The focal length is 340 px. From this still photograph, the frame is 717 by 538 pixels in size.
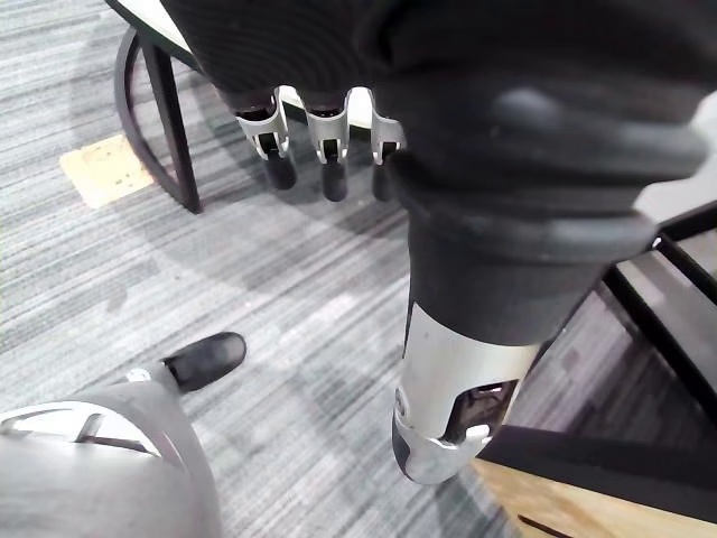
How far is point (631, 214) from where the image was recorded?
0.06m

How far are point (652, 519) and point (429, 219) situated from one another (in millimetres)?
395

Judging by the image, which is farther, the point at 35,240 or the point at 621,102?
the point at 35,240

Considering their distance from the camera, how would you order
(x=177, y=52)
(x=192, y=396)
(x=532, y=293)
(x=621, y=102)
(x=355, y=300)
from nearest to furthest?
(x=621, y=102)
(x=532, y=293)
(x=177, y=52)
(x=192, y=396)
(x=355, y=300)

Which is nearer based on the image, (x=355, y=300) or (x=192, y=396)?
(x=192, y=396)

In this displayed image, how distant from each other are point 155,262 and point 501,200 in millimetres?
632

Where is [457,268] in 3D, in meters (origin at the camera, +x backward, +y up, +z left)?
(-0.069, 0.002, -0.018)

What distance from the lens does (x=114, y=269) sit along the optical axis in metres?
0.55

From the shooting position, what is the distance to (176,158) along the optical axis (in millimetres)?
475

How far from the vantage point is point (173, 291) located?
1.836 feet

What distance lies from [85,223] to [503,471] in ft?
2.41

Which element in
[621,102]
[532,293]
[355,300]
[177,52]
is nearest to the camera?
[621,102]

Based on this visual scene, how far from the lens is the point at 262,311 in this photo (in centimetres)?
59.4

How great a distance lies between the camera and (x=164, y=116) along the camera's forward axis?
41.1cm

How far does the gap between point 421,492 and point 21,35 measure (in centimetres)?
109.5

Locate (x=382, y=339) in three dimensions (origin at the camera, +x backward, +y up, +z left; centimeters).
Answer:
(-64.5, -11.3, -2.6)

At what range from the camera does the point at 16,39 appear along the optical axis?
605 mm

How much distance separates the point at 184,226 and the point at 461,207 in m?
0.64

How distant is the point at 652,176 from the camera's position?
0.181 feet

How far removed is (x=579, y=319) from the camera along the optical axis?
76.4cm

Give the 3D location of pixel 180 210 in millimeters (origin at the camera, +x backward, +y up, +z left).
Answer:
(-603, 122, 333)

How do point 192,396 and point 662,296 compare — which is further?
point 662,296

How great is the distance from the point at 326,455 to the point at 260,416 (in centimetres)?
12.4
